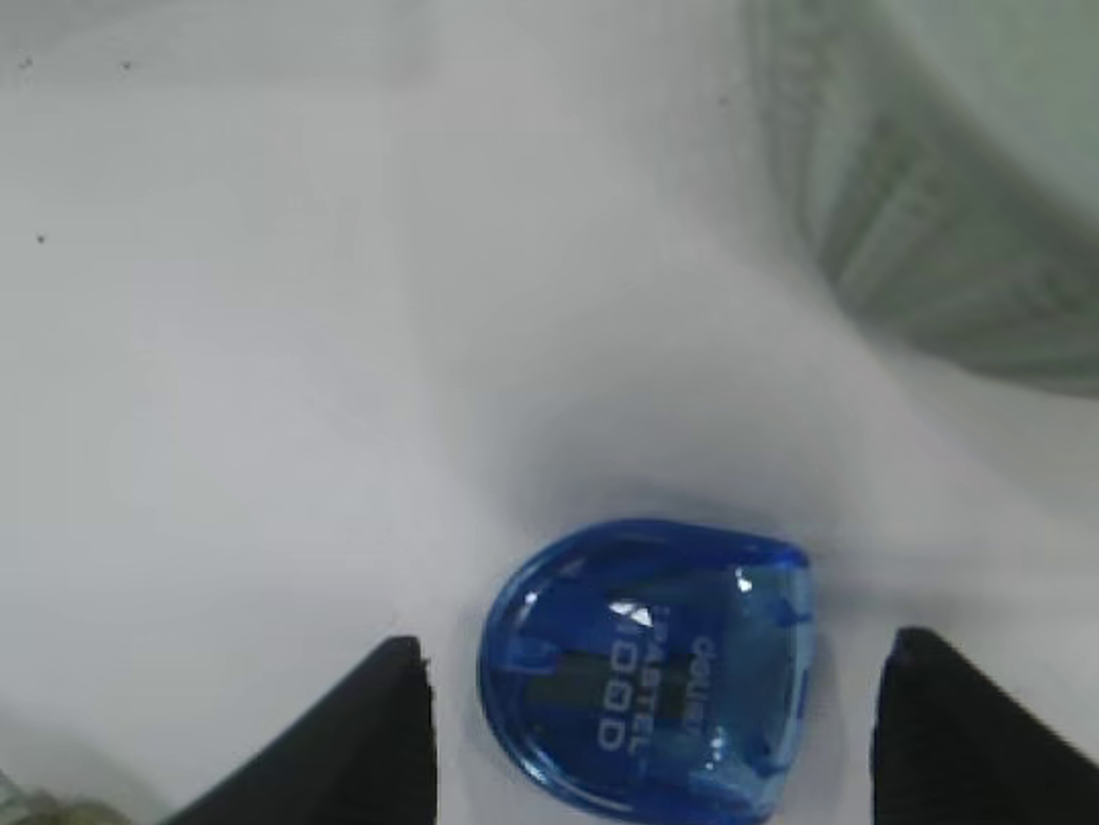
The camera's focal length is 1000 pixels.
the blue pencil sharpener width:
4.1 cm
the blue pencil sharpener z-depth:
12.0 cm
